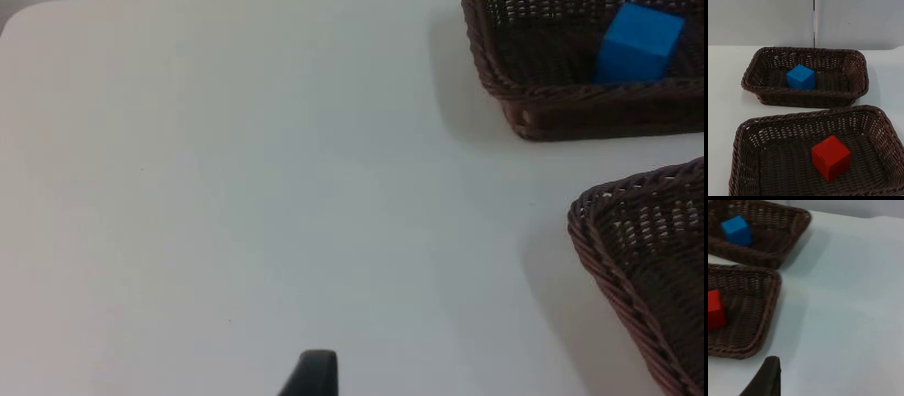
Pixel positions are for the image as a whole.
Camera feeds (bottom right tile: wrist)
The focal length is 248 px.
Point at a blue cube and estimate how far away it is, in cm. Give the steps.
Pixel: (736, 229)
Endpoints: (726, 237), (749, 228)
Apparent size = sqrt((749 - 726)**2 + (237 - 228)**2) = 25 px
True size ~ 5.7 cm
Depth = focal length * true size / apparent size = 248 * 5.7 / 25 = 56.5 cm
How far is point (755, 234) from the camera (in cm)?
64.9
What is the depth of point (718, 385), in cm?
40.6
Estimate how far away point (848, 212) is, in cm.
73.4
